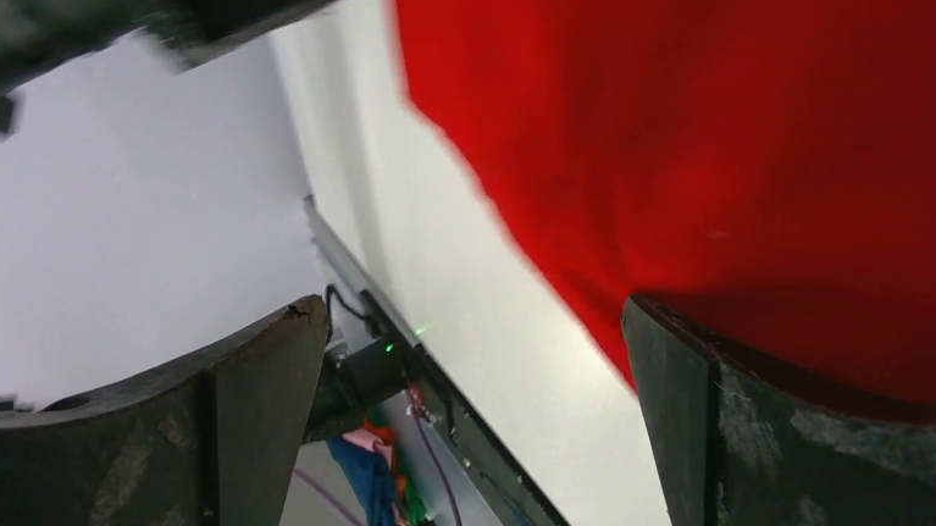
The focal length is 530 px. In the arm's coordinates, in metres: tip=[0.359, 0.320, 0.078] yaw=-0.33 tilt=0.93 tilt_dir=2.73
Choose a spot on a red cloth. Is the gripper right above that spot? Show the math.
Red cloth: pixel (707, 101)
Spot straight below the gripper: (663, 189)
Offset right in the picture ≈ 0.013 m
Offset up in the picture ≈ 0.047 m
Picture right, in the arm's axes = (cos(yaw), sin(yaw)) = (cos(-0.33), sin(-0.33)) = (0.946, -0.324)
Picture up, in the arm's axes = (-sin(yaw), cos(yaw)) = (0.324, 0.946)
Move = offset right × picture right + offset up × picture up = 0.013 × (0.946, -0.324) + 0.047 × (0.324, 0.946) = (0.028, 0.040) m
Goal = tip + move = (0.359, 0.320) + (0.028, 0.040) = (0.387, 0.360) m
Length of the move = √(0.028² + 0.040²) = 0.049 m
Lined up (within 0.02 m)? 0.049 ≥ 0.02, so no
